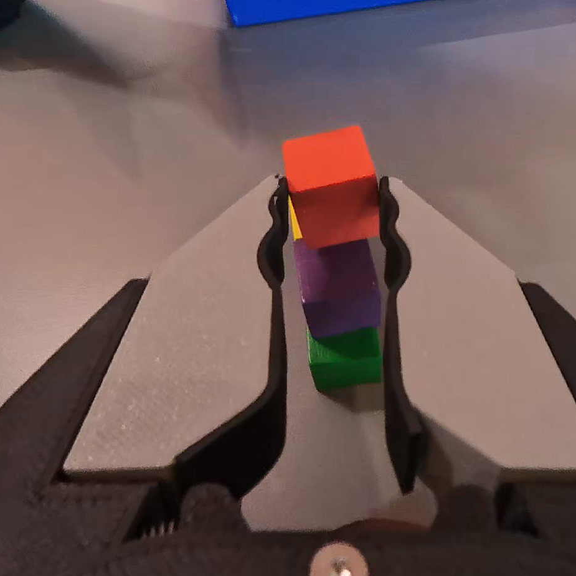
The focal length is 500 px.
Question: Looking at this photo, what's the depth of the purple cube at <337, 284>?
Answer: 0.162 m.

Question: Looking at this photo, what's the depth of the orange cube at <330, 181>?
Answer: 0.137 m.

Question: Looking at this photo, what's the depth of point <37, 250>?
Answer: 0.253 m.

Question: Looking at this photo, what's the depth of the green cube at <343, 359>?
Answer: 0.176 m.

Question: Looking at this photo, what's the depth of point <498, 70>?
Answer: 0.270 m.

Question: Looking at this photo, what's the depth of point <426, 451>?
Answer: 0.072 m.

